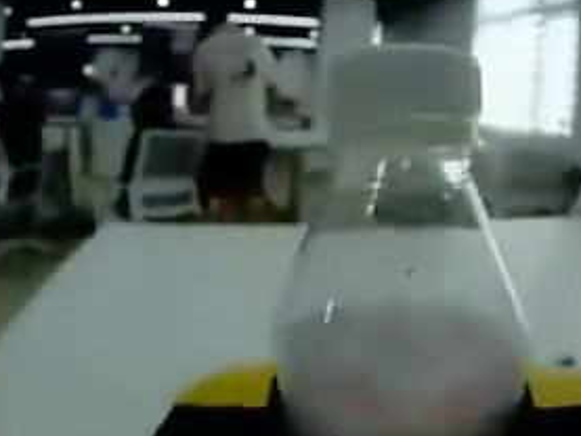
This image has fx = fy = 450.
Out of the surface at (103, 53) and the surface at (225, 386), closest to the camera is the surface at (225, 386).
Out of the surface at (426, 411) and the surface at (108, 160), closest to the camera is the surface at (426, 411).
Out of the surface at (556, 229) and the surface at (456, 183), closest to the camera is the surface at (456, 183).
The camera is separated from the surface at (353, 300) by 0.08 metres.
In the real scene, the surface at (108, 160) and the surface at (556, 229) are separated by 4.70 metres, point to point.
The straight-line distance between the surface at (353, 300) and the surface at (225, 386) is 0.04 metres.
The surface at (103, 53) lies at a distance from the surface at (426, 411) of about 5.80 metres.
